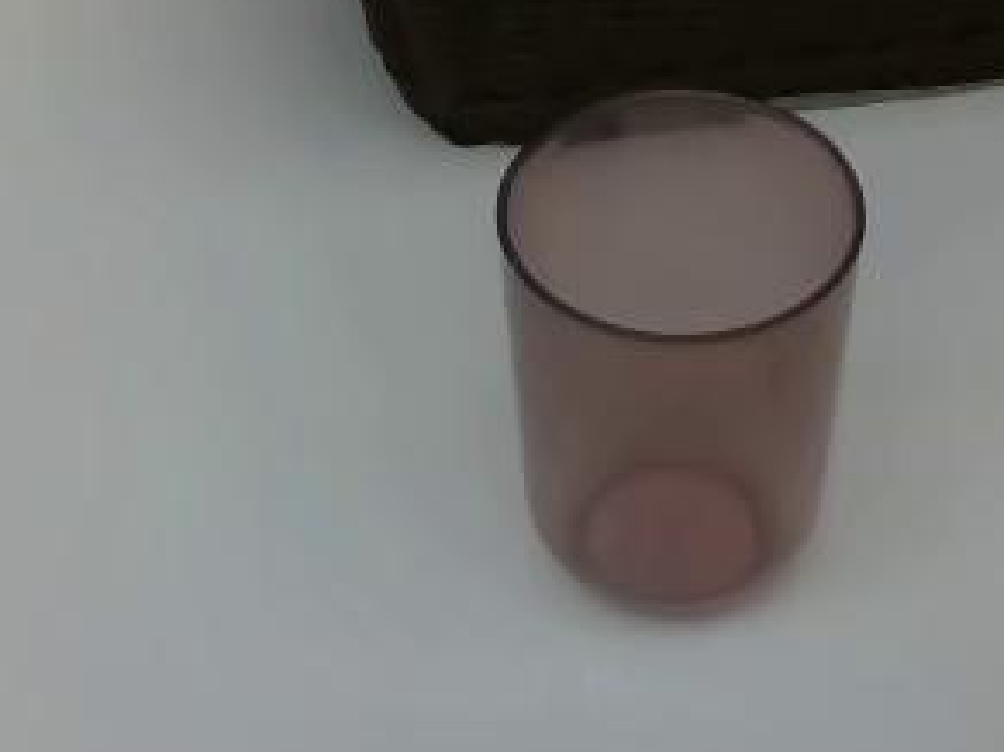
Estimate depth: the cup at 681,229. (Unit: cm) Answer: The camera is 42.8 centimeters from the cup at 681,229.
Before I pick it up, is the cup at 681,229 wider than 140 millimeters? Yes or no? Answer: no
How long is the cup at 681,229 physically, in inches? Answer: It measures roughly 4.3 inches.
